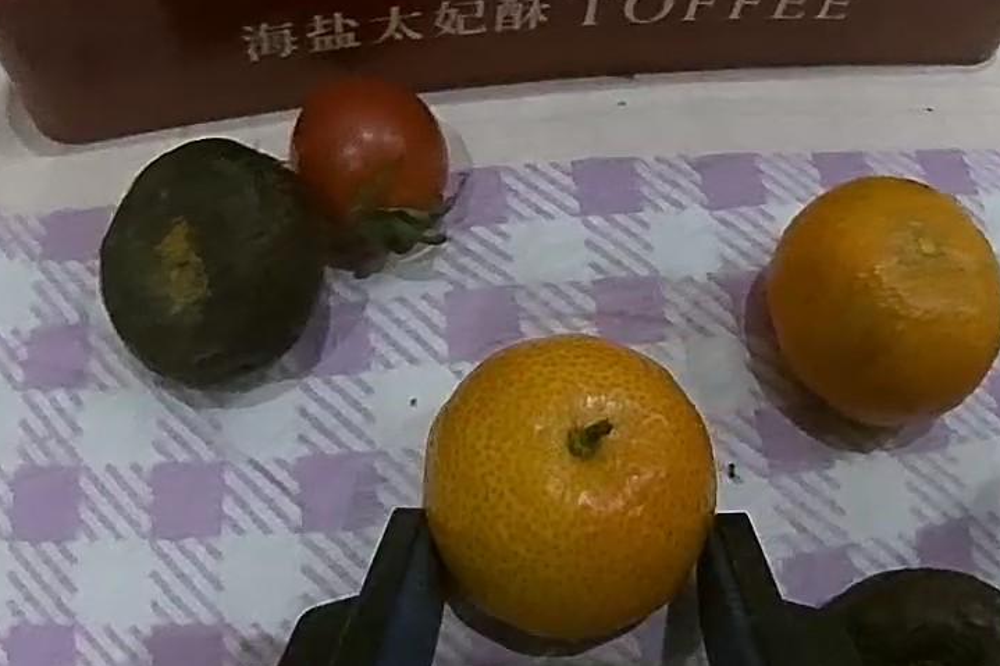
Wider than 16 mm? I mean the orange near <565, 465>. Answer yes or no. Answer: Yes
